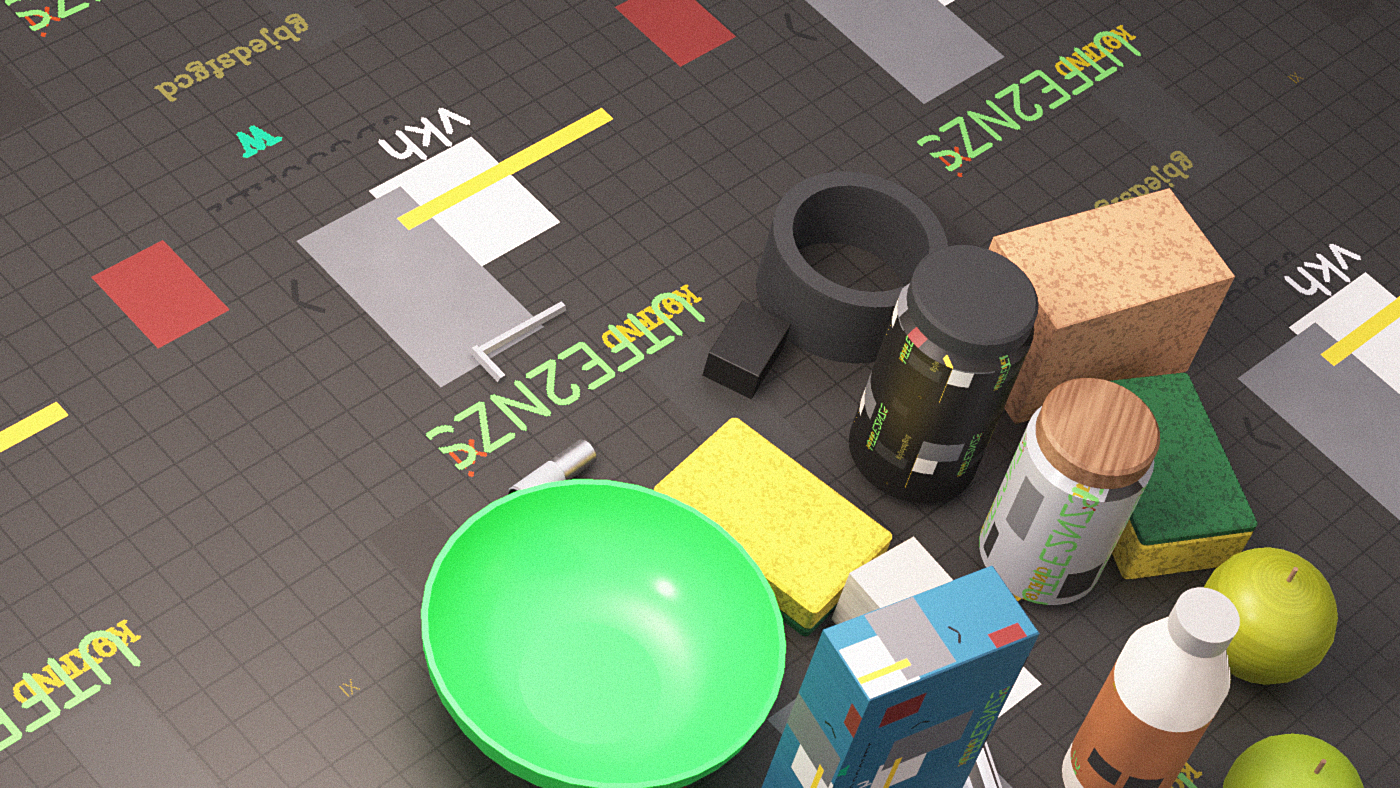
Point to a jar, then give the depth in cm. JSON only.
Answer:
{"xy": [943, 373], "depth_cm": 139.0}

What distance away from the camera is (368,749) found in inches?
52.26

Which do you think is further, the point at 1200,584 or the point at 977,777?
the point at 1200,584

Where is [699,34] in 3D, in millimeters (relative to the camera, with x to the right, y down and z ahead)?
(0, -213, 1667)

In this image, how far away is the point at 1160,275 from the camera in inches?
58.92

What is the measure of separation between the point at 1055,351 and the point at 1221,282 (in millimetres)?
103

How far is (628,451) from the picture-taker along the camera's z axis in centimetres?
146.5

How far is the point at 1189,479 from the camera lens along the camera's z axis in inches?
57.98

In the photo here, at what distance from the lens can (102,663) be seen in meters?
1.33

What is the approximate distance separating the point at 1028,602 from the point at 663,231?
29.7 centimetres

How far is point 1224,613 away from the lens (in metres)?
1.28

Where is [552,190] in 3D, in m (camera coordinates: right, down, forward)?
(-0.082, -0.113, 1.569)

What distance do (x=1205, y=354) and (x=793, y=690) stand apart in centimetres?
34.8

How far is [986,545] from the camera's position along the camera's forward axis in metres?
1.45

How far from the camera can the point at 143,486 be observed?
139.6 centimetres

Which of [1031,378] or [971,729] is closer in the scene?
[971,729]

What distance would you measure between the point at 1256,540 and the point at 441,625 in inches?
17.80

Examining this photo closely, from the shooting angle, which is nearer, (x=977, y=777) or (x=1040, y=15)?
(x=977, y=777)
